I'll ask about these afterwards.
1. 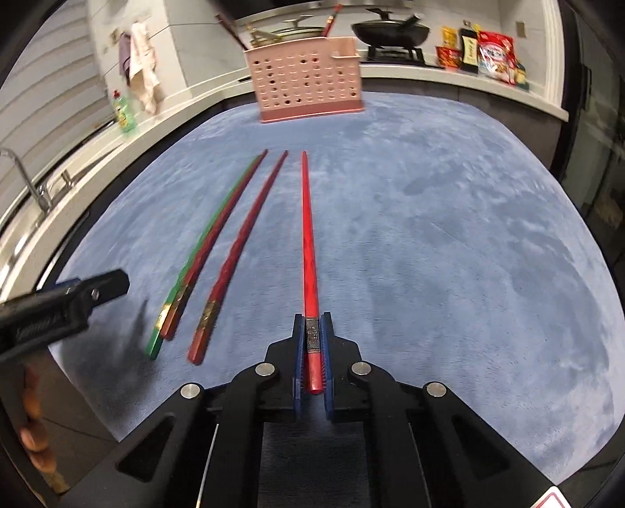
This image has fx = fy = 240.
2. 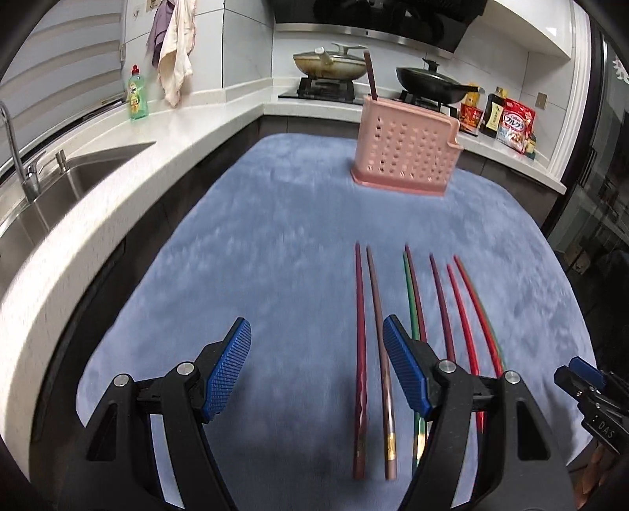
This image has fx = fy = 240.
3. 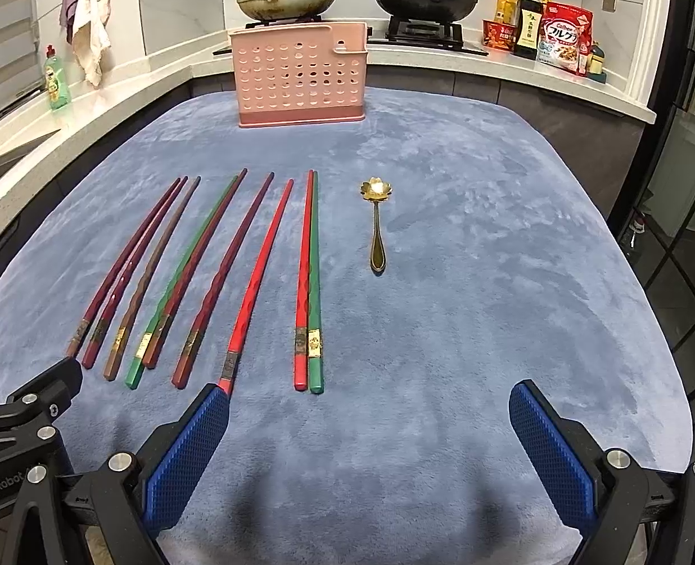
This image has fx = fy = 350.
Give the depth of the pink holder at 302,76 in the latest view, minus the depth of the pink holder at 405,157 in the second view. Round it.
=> 6 cm
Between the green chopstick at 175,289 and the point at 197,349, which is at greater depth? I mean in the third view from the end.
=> the green chopstick at 175,289
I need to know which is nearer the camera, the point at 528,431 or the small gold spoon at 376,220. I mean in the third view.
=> the point at 528,431
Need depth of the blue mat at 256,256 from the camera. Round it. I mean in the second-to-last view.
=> 26 cm
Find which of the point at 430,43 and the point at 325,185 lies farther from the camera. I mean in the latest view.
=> the point at 430,43
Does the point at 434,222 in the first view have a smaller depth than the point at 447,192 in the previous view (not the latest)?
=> yes
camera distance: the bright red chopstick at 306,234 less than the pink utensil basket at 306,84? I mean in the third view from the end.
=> yes
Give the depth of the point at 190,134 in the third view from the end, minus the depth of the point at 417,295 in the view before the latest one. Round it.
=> 22 cm
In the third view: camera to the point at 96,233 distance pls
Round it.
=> 29 cm
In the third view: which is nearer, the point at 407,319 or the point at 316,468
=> the point at 316,468
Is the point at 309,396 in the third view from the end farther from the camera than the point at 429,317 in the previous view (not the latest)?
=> no
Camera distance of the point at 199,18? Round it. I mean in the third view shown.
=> 89 cm
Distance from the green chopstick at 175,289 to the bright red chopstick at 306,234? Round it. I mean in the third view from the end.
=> 10 cm
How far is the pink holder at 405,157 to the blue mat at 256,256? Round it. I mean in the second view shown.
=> 28 cm
